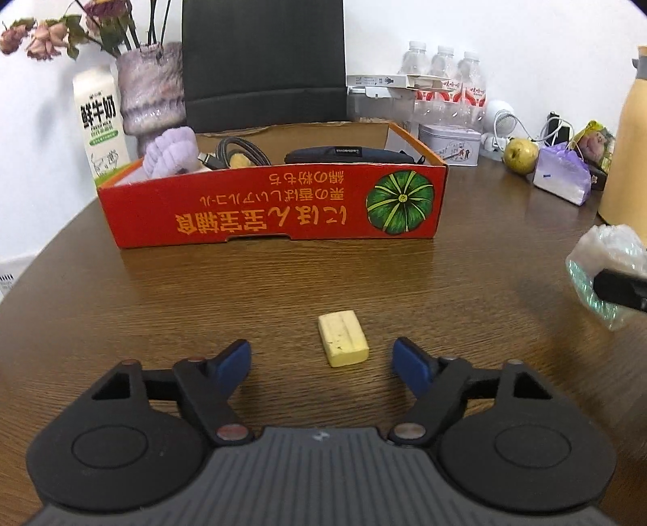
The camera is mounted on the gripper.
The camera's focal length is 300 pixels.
Operator: how far away is pixel <121, 80> from the camera in this shot
Use cm.
Robot: 33.1 centimetres
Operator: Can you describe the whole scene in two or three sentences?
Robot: A black gripper reaches in from the bottom of the view over a dark brown wooden table, with a small pale yellow block in front of it. Behind the block is an open red cardboard box holding a cable and other items, with a carton and a vase of flowers to its left. Water bottles, a yellowish round fruit and various packages sit towards the back right, against a white wall.
Operator: Pixel <74, 257> farther than the yellow block at <344, 338> by? Use cm.
Robot: 10.6 centimetres
Operator: More than 10 centimetres between the camera and pixel <180, 183>? Yes or no?
Robot: yes
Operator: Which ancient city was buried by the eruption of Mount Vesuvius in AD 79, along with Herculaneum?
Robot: Pompeii
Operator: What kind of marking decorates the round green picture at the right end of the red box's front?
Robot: Light lines radiating from the centre
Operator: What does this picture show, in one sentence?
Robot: A robot or hand-held gripper with two black fingers faces a small pale yellow block on a cluttered wooden table.
